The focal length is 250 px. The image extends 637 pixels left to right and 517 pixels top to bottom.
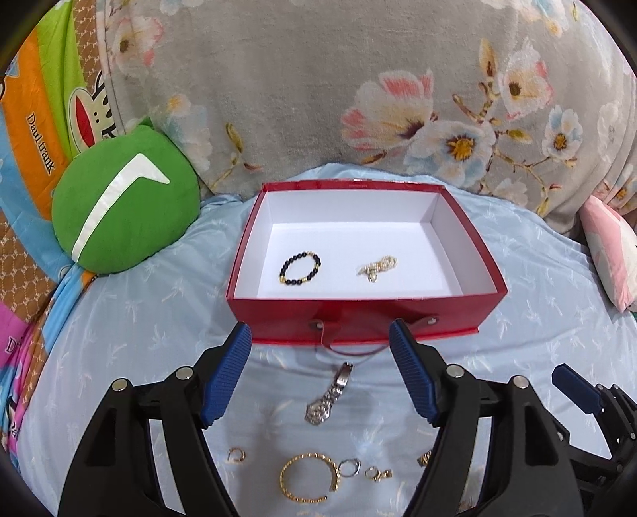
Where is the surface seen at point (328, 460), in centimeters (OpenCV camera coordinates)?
(1.0, 19.9, 18.0)

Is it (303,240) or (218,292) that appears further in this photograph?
(303,240)

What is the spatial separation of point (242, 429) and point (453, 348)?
27.5 cm

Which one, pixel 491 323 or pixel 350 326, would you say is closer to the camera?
pixel 350 326

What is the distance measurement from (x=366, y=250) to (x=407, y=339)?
316mm

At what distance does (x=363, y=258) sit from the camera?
393 millimetres

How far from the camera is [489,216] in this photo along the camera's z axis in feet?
1.460

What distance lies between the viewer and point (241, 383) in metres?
0.247

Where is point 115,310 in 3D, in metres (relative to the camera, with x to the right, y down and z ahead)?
(-0.355, 0.091, 0.313)

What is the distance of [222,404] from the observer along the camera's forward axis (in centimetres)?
7.2

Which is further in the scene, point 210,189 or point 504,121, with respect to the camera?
point 210,189

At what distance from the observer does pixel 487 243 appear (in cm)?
41.9

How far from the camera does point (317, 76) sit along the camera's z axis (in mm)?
341

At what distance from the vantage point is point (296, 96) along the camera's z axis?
0.376 m

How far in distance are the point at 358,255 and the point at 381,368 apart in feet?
0.631

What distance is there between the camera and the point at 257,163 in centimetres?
48.2

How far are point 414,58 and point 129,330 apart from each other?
0.647 meters

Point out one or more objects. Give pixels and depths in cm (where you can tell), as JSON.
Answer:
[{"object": "red box", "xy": [358, 327], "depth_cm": 26.6}, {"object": "gold bangle", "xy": [308, 477]}, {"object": "black bead bracelet", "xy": [300, 268]}, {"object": "grey flowered blanket", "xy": [358, 99], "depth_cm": 37.3}, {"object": "pearl chain", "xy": [377, 267]}, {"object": "green round cushion", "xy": [119, 206], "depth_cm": 35.0}]
